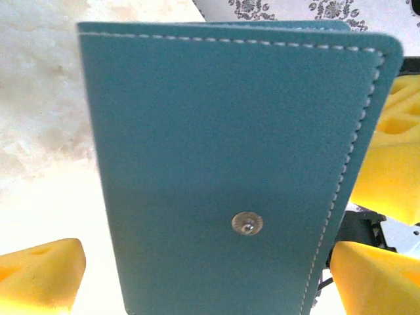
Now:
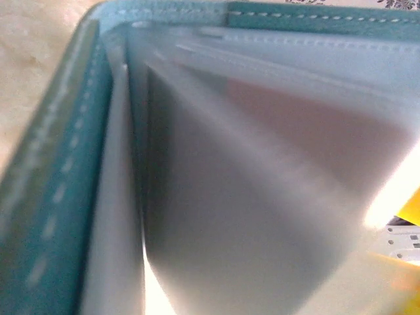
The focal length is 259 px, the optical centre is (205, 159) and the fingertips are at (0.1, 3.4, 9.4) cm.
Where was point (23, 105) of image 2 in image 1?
[53, 111]
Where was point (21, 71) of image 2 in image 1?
[50, 79]
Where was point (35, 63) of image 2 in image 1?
[62, 71]
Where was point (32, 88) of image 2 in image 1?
[60, 95]
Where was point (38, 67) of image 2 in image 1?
[65, 75]
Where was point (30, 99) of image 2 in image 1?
[59, 105]
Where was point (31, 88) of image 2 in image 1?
[59, 95]
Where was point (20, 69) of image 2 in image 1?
[49, 78]
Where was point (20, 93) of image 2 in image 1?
[50, 100]
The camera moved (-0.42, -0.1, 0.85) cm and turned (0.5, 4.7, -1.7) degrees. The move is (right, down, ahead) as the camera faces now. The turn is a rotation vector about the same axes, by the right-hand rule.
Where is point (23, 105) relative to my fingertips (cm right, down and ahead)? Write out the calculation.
Same point in image 1: (53, 111)
Lens distortion: small
Without the rotation = (53, 111) rotated by (-0.5, -4.7, 1.7) degrees = (25, 106)
Shift in x = 25 − 23 = 2 px, too small to triangulate
Estimated depth ≈ 23.1 cm
Right of the camera ≈ -16.5 cm
Down from the camera ≈ -4.9 cm
Offset = (right, down, depth) − fingertips = (-16.5, -4.9, 23.1) − (0.1, 3.4, 9.4) = (-16.6, -8.3, 13.7) cm
Between the fingers? no
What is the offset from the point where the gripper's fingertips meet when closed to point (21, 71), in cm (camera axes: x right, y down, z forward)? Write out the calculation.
Same point in image 1: (50, 79)
Lens distortion: small
Without the rotation = (50, 79) rotated by (-0.5, -4.7, 1.7) degrees = (23, 72)
Shift in x = 23 − 21 = 2 px, too small to triangulate
Estimated depth ≈ 24.0 cm
Right of the camera ≈ -17.3 cm
Down from the camera ≈ -8.3 cm
Offset = (right, down, depth) − fingertips = (-17.3, -8.3, 24.0) − (0.1, 3.4, 9.4) = (-17.4, -11.7, 14.6) cm
Between the fingers? no
